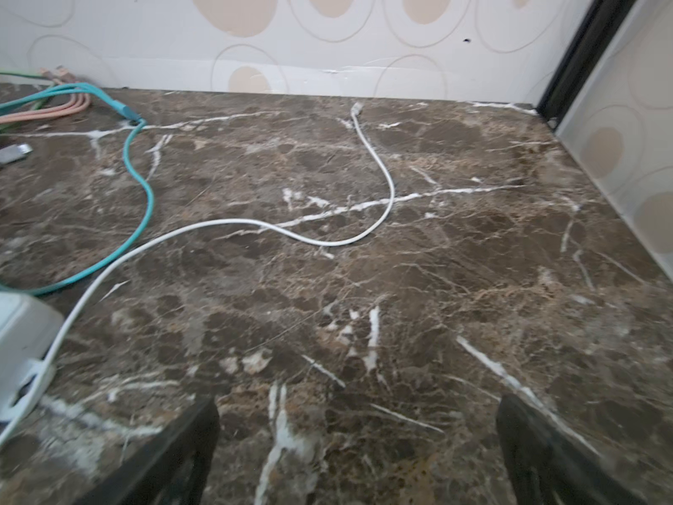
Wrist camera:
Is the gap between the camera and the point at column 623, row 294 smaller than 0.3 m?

yes

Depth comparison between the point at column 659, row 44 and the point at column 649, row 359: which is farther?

The more distant is the point at column 659, row 44.

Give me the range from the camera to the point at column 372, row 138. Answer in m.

0.303 m.

